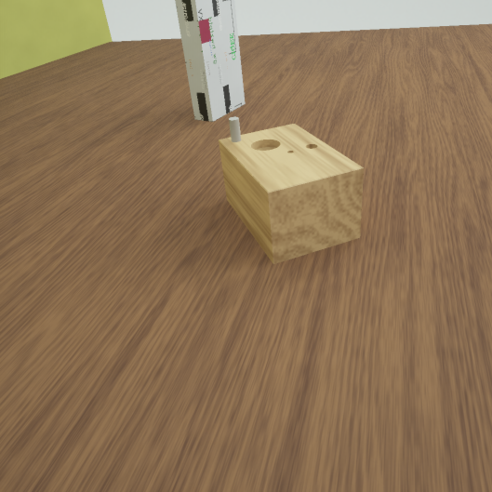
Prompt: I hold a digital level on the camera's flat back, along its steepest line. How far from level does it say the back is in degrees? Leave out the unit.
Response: 56

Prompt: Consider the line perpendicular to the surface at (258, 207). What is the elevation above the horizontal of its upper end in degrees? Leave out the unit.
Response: 0

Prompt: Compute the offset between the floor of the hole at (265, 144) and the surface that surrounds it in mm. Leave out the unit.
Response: 6

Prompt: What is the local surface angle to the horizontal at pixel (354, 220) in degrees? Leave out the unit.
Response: 90

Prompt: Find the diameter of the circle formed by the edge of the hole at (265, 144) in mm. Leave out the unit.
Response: 20

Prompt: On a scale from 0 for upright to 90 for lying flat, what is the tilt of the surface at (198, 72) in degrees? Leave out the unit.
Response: 0

